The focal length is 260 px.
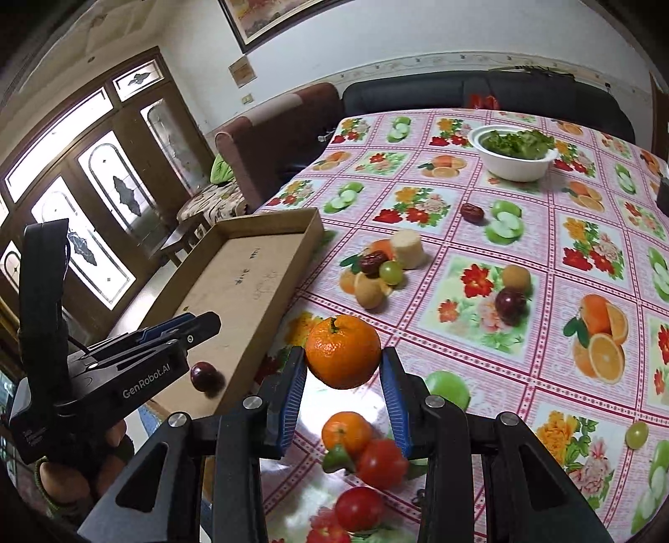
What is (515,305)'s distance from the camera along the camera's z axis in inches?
6.85

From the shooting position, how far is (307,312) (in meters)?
0.265

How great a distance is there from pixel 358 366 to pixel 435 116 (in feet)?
1.810

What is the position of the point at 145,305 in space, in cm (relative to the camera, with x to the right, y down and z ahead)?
(-205.3, 19.1, 213.0)

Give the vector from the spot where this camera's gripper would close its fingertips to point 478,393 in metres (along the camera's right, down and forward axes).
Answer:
(0.100, 0.041, 0.030)

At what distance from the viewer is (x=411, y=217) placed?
1.036 ft

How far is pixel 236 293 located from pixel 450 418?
0.295 m

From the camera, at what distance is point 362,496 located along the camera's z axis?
11.8 cm

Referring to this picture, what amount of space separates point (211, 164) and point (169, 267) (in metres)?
1.476

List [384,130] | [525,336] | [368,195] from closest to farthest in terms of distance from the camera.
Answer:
[525,336] < [368,195] < [384,130]

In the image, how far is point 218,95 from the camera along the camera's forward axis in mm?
2043

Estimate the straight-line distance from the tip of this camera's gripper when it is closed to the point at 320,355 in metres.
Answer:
0.025

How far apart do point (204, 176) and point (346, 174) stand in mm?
3237

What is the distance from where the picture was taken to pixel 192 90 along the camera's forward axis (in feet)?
6.766

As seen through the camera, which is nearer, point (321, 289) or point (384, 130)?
point (321, 289)

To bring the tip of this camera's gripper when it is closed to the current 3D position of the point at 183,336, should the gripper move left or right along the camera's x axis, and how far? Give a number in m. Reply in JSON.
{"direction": "left", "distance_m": 0.107}

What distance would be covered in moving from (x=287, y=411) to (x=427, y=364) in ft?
0.470

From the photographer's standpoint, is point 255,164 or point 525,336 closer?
point 525,336

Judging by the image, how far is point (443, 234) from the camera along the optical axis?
11.00 inches

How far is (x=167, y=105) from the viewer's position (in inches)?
78.32

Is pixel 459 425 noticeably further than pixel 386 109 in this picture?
No

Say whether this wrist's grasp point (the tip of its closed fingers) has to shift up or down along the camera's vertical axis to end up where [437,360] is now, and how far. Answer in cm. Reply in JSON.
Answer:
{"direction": "down", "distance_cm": 2.1}

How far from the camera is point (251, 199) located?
1435 mm

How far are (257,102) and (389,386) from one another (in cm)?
275.9

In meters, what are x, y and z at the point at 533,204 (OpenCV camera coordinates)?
(0.253, -0.110, 0.257)

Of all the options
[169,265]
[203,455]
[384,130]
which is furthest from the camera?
[169,265]

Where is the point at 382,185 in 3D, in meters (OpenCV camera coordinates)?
(0.067, -0.165, 0.390)
